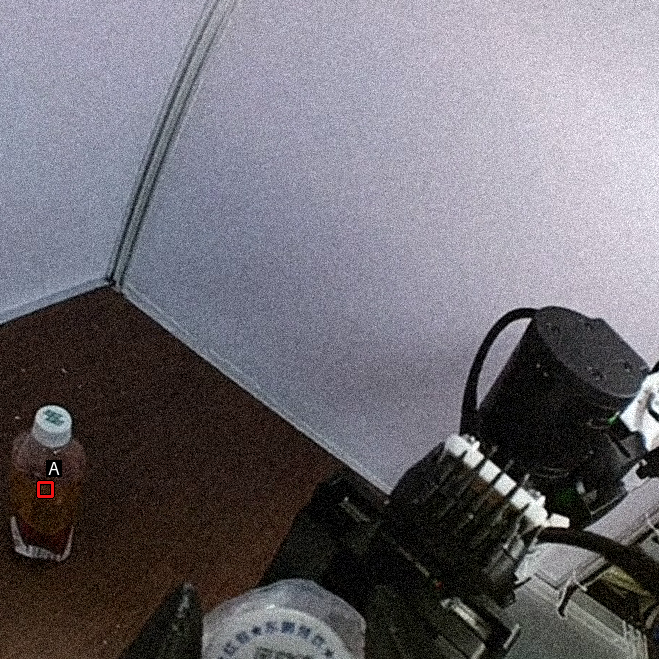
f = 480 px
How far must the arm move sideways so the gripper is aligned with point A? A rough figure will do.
left: 191 millimetres
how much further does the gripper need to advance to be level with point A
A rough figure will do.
208 millimetres
